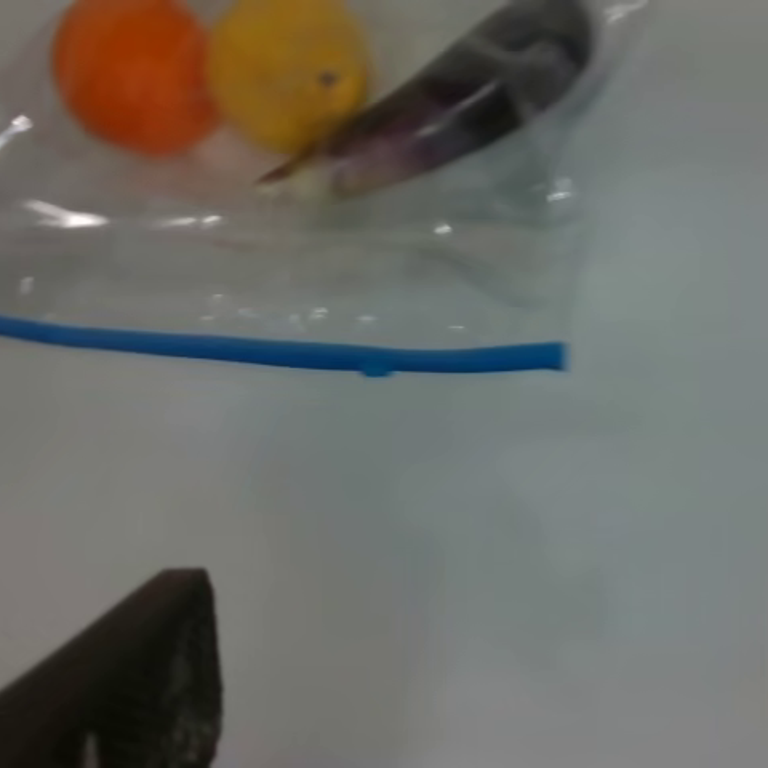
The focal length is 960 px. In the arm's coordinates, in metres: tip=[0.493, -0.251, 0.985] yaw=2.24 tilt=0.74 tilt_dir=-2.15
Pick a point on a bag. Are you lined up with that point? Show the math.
Bag: at (303, 258)
Going straight down, the gripper lands at: (703, 673)
Error right in the image: about -0.179 m
Error up in the image: about 0.198 m
Image right, in the arm's axes = (cos(yaw), sin(yaw)) = (cos(2.24), sin(2.24)) = (-0.620, 0.784)
Image up, in the arm's axes = (-sin(yaw), cos(yaw)) = (-0.784, -0.620)
Move = error right * image right + error up * image up = -0.179 * (-0.620, 0.784) + 0.198 * (-0.784, -0.620) = (-0.044, -0.263) m
Target = tip + move = (0.493, -0.251) + (-0.044, -0.263) = (0.449, -0.514) m
Distance to move = sqrt((-0.044)^2 + (-0.263)^2) = 0.267 m
Lined up (within 0.02 m)? 0.267 >= 0.02, so no
